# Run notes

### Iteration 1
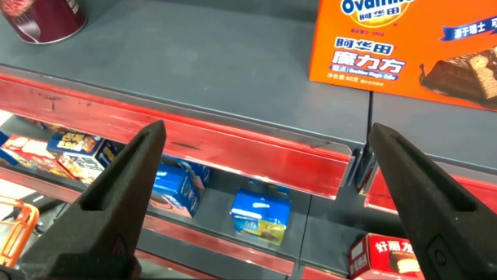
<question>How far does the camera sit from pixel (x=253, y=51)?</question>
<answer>252 millimetres</answer>
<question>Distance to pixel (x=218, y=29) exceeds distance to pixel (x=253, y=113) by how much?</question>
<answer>61 millimetres</answer>
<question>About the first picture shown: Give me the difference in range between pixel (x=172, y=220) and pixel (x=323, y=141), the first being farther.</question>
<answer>397 millimetres</answer>

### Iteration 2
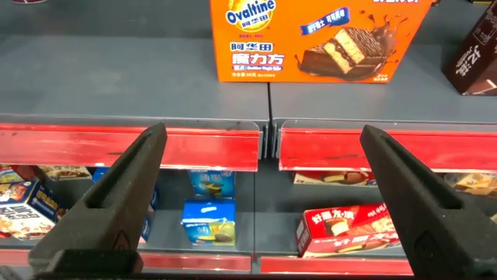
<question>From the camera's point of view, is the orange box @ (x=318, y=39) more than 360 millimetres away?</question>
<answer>No</answer>
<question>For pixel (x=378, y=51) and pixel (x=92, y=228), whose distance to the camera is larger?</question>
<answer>Pixel (x=378, y=51)</answer>
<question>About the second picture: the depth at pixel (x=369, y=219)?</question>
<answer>485 millimetres</answer>
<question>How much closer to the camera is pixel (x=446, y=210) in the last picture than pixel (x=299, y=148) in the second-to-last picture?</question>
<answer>120 millimetres</answer>
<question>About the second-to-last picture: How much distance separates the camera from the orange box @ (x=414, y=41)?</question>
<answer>174 millimetres</answer>
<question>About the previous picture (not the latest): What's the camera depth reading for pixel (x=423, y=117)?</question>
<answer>200 millimetres</answer>
